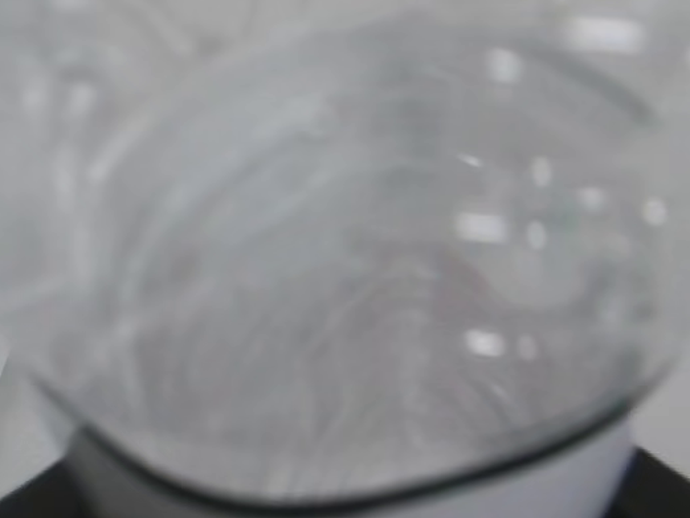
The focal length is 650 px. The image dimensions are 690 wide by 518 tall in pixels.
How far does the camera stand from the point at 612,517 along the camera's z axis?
0.07 meters

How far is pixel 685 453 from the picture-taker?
11.08 inches

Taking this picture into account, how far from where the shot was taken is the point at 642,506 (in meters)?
0.07

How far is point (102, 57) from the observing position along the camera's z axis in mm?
304

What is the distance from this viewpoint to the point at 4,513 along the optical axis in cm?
7.4

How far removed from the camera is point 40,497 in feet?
0.25
